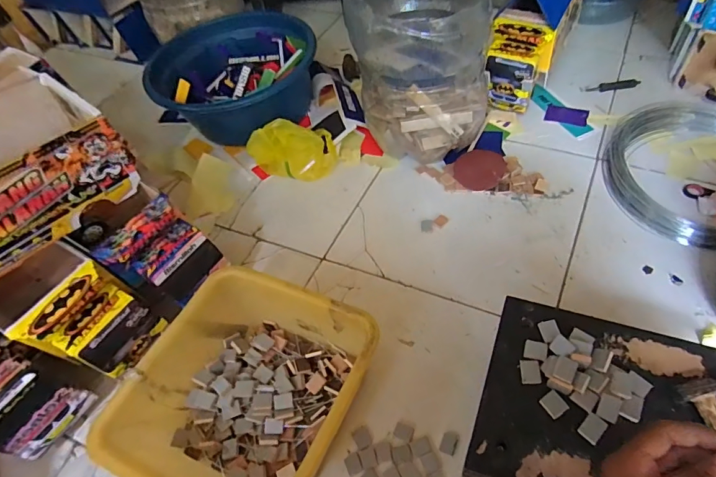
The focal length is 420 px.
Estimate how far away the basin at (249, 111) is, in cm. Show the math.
Opposite edges: (142, 82), (312, 82)
Real size ≈ 38.1 cm
Size in the image = 312 - 142 = 170 px
Distance = focal length · real size / size in the image = 420 · 38.1 / 170 = 94.1 cm
